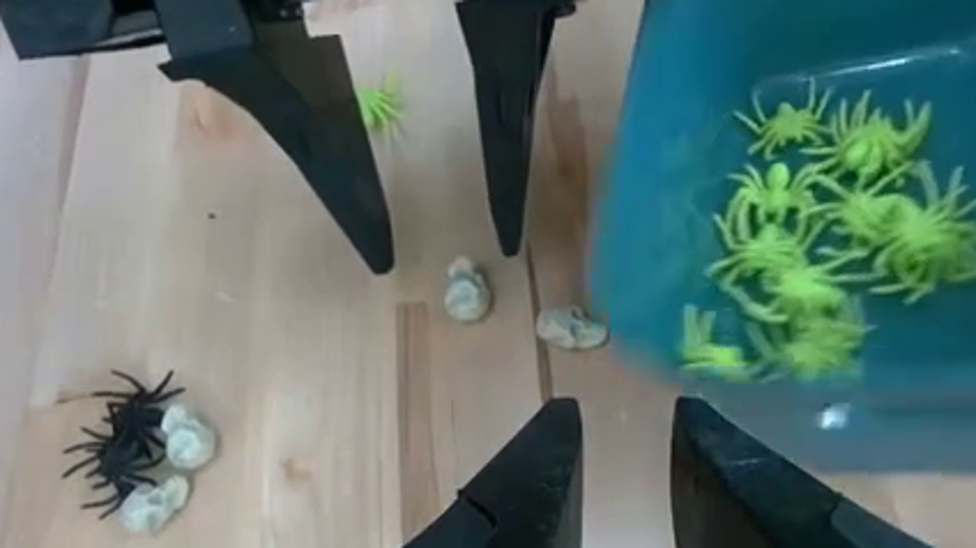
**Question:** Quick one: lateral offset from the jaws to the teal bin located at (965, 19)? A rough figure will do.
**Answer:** It's 11 centimetres right.

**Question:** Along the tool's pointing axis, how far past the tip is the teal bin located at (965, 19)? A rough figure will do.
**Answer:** 14 centimetres.

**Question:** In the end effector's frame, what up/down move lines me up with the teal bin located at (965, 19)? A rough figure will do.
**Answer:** Move 6 centimetres up.

